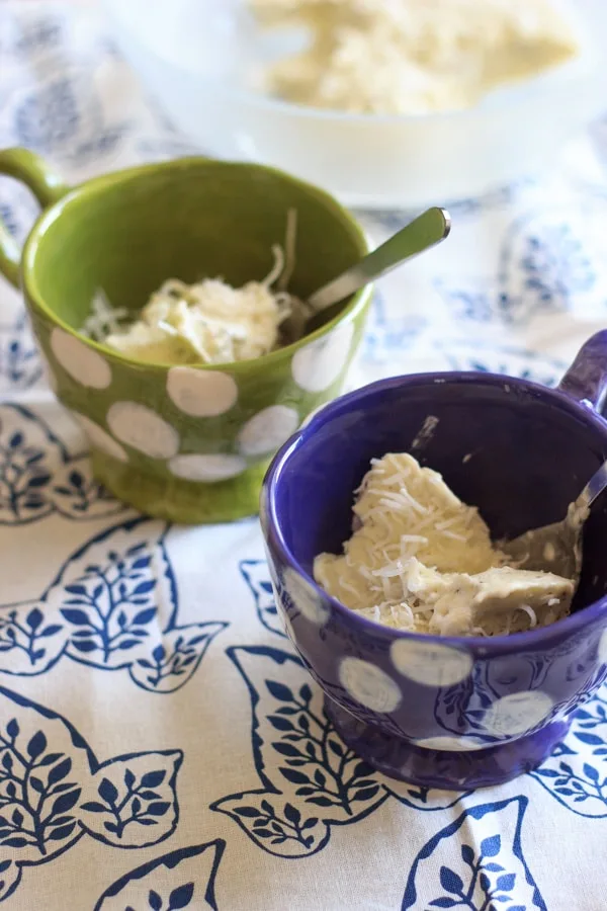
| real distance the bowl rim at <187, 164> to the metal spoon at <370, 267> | 9.7 cm. |
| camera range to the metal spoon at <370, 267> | 45.5 cm. |
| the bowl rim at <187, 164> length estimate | 11.7 cm. |
